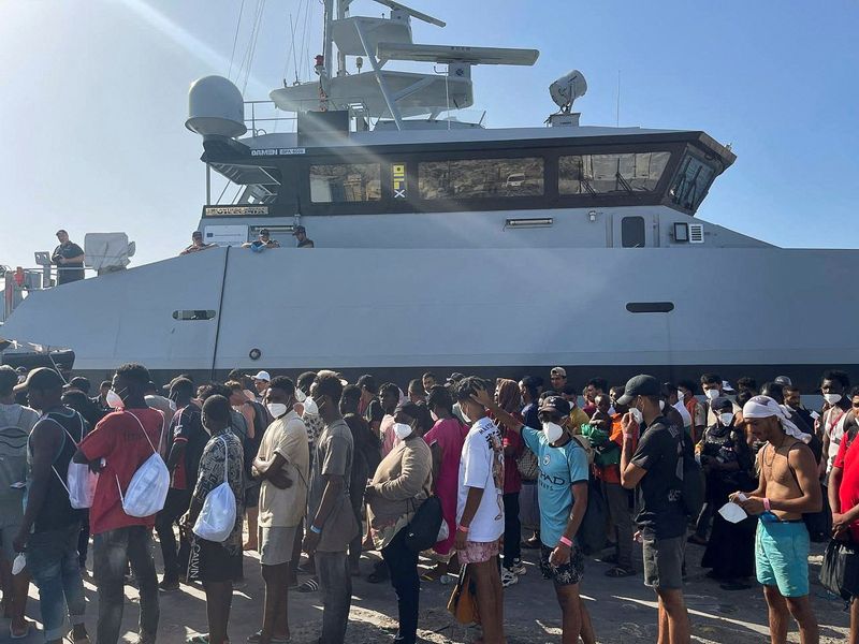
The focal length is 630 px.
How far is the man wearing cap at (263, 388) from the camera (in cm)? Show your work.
Opposite edges: (265, 370), (259, 399)
Actual size ≈ 34.5 cm
Size in the image = √((265 - 259)² + (399 - 370)²) = 30 px
Depth = focal length · actual size / size in the image = 630 · 34.5 / 30 = 724.5 cm
